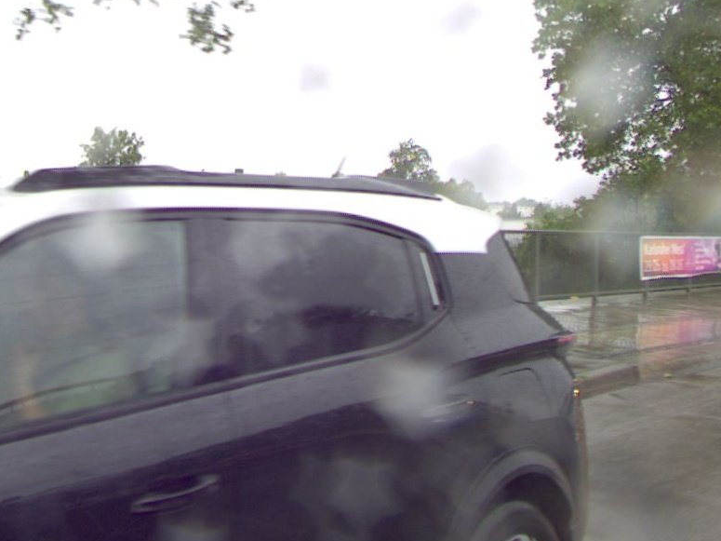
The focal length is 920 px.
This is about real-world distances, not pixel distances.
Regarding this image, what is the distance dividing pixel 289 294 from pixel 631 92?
110 feet

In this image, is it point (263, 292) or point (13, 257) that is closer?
point (13, 257)

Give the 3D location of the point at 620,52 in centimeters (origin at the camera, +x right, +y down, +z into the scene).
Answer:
(769, -646, 3042)

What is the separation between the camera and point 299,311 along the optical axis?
3.39m

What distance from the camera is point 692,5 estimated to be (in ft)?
101

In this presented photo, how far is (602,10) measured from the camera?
2957 cm

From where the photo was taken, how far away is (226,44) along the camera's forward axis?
10858mm

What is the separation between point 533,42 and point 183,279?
32.0 meters

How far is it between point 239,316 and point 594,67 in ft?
92.6

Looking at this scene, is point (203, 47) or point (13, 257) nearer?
point (13, 257)

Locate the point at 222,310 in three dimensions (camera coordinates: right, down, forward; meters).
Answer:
(-0.58, 0.16, 3.83)

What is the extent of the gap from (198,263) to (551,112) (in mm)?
33253

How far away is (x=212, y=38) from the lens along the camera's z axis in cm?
1122

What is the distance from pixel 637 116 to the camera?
3527 cm

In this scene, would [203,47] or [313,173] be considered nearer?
[313,173]

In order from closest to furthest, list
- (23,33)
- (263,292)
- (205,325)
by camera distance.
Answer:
(263,292)
(205,325)
(23,33)

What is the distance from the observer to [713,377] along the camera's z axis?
32.4 ft

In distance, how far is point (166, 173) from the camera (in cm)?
226

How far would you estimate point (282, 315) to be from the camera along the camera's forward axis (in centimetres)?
352

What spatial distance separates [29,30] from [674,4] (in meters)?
26.7

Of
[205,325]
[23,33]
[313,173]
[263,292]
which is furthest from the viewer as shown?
[23,33]

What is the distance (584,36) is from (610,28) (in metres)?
4.84

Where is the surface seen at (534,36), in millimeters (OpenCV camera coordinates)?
(5372, -7293, 31383)
